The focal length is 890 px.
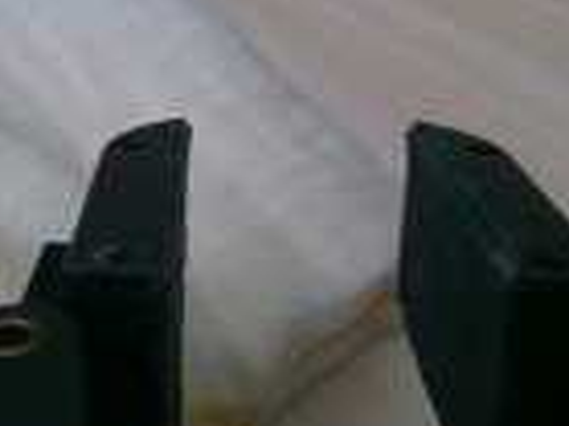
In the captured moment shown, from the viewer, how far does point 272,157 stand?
0.492ft

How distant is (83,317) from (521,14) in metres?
0.150

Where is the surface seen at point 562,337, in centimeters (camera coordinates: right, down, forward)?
(2.2, 1.0, 7.4)

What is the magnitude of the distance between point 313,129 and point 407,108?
0.104ft

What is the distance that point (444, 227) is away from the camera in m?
0.088

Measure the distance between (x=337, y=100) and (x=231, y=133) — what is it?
0.036 m

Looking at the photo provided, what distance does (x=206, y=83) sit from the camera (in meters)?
0.163

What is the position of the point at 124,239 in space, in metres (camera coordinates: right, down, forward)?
(-0.014, 0.002, 0.075)

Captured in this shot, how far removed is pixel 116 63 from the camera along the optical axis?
0.545 feet

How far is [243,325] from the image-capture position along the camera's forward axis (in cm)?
13.1

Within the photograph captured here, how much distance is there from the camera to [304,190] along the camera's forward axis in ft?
0.474

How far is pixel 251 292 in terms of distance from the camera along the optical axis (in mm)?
135

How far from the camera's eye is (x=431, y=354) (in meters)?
0.091

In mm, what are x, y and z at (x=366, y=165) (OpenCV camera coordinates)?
(14, -8, 155)

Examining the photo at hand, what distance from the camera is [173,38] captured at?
16.8 centimetres

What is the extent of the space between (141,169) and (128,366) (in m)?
0.023

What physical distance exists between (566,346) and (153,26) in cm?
11.6
